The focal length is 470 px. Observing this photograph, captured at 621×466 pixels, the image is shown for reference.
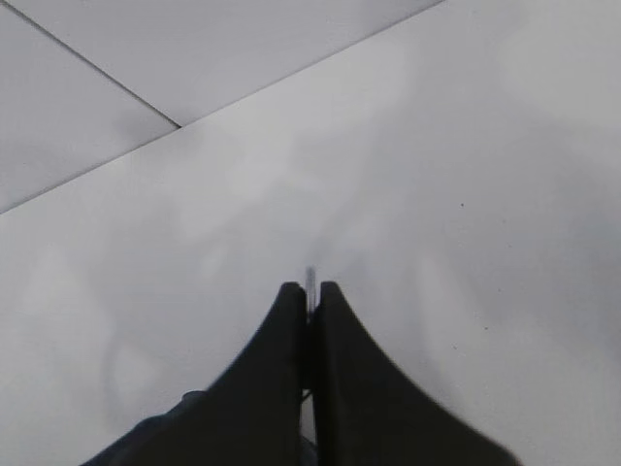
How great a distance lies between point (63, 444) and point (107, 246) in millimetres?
144

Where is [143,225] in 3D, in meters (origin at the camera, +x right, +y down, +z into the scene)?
(-0.132, 0.008, 0.372)

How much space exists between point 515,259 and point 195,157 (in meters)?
0.243

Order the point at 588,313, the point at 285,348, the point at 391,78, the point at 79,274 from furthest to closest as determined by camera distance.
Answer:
the point at 79,274 → the point at 391,78 → the point at 588,313 → the point at 285,348

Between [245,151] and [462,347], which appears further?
[245,151]

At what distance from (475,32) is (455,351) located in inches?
7.30

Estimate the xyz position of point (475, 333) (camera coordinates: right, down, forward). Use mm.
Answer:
(77, 56, 227)

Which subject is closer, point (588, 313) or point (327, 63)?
point (588, 313)

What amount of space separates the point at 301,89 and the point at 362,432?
0.986ft

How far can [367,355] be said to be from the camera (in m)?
0.085

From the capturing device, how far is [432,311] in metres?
0.241

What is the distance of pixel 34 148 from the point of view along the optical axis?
1.270 feet

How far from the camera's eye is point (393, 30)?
316 millimetres

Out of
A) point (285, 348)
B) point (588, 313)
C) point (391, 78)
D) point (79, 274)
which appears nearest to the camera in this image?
point (285, 348)

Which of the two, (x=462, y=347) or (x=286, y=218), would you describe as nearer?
(x=462, y=347)

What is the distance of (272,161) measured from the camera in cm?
32.9

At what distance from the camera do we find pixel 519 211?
0.238m

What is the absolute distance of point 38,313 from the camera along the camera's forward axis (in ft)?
1.309

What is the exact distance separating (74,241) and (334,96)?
25.5 cm

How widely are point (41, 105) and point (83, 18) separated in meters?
0.094

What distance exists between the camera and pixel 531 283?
22.3 centimetres

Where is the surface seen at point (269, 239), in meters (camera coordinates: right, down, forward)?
(-0.028, 0.016, 0.308)

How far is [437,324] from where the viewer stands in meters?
0.237
